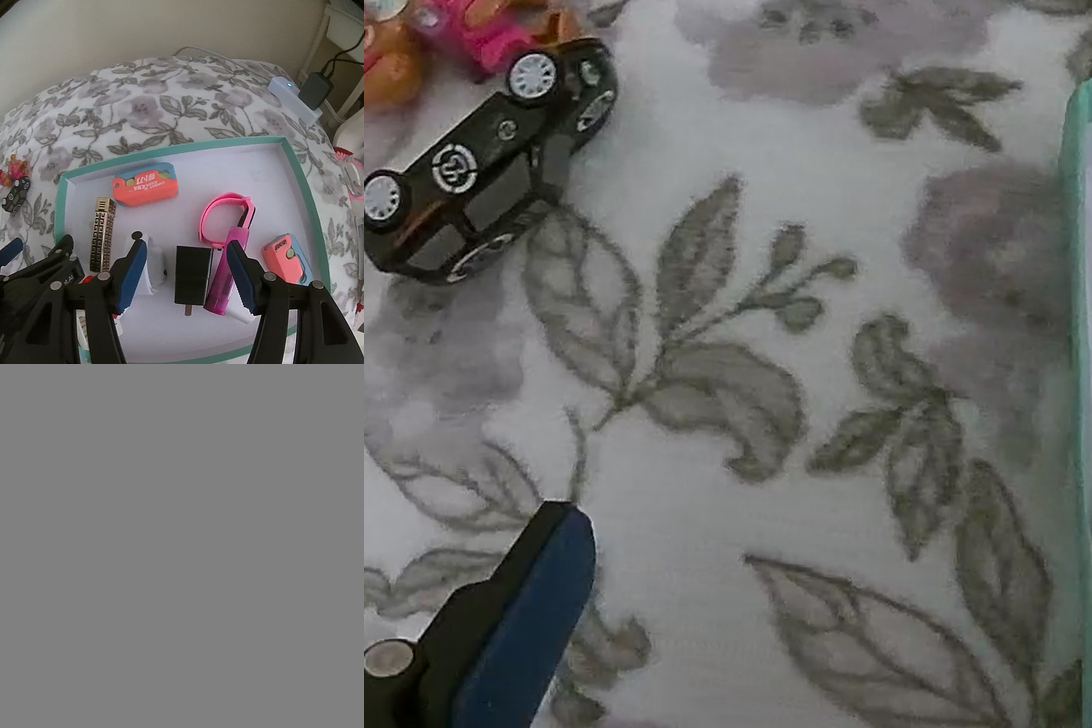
the car at (483, 182) depth (from camera): 15cm
spatial distance the car at (483, 182) to the point at (651, 426): 6cm
the point at (468, 215) vs the point at (501, 609) farther: the point at (468, 215)
closer to camera (the point at (454, 163) vs the point at (945, 662)): the point at (945, 662)
